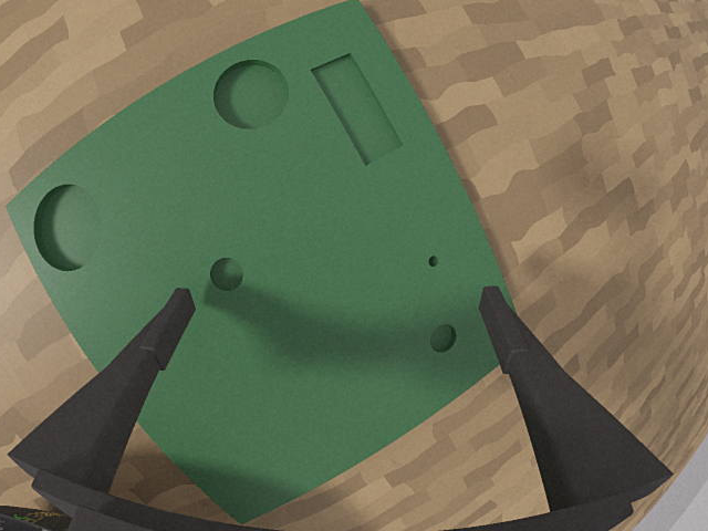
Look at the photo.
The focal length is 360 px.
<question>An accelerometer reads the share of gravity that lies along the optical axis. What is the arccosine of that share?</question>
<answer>17°</answer>
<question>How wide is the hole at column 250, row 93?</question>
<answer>3 centimeters</answer>
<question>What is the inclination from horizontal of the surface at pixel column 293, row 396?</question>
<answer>0°</answer>
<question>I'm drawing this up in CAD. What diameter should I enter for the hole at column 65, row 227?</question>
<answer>4 centimeters</answer>
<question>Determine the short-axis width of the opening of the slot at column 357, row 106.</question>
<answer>2 centimeters</answer>
